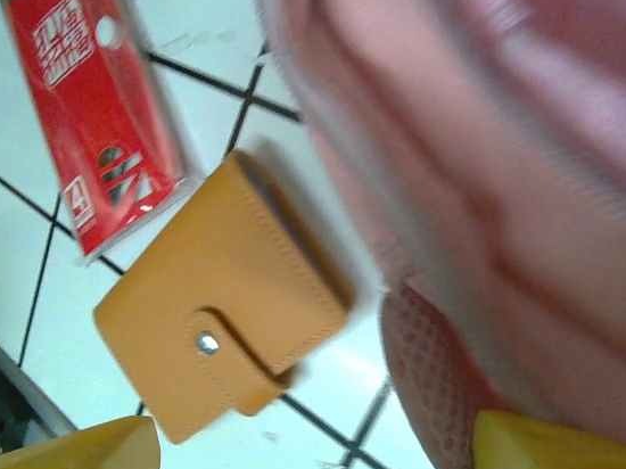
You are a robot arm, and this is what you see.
Which direction, right or left from the camera's perspective, does the red packet at (x=91, y=97) travel if someone pushes it directly toward the orange snap wallet? right
Putting the orange snap wallet into the spot the red packet at (x=91, y=97) currently occupies means moving it which way in the image, right or left? left
Sorting by position in the frame with the lowest in the image listed first, which of the orange snap wallet or the red packet at (x=91, y=97) comes first? the orange snap wallet
